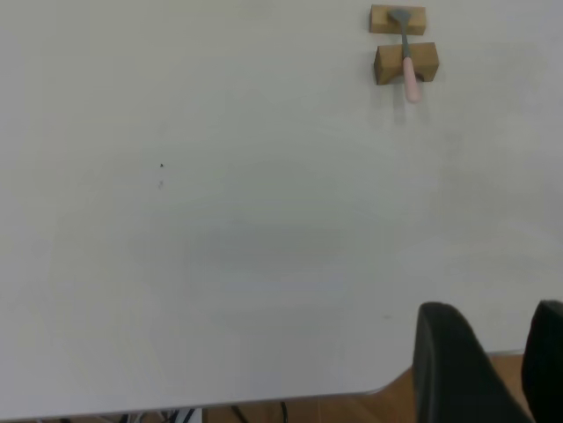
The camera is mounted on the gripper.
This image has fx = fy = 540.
Q1. Determine the distance from the spoon near [409, 68] to the spot at [274, 44]. Use cm. Round it. Just the number.
A1. 16

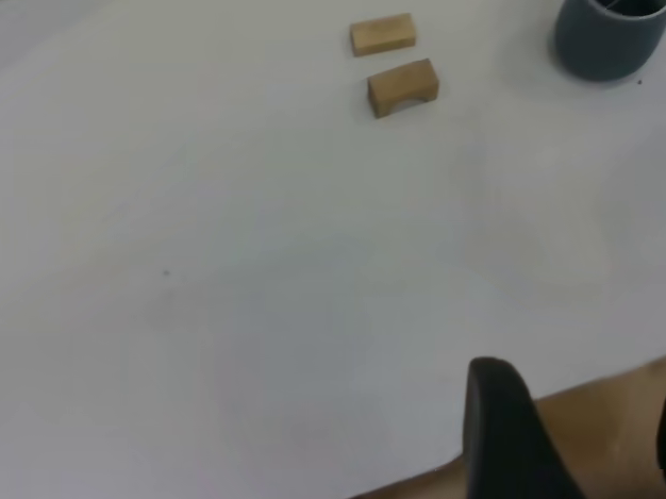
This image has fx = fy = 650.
Q2. Determine the distance from the spot at [309, 270] to the cup near [610, 40]. Use cm. Round it. Just the number.
A2. 34

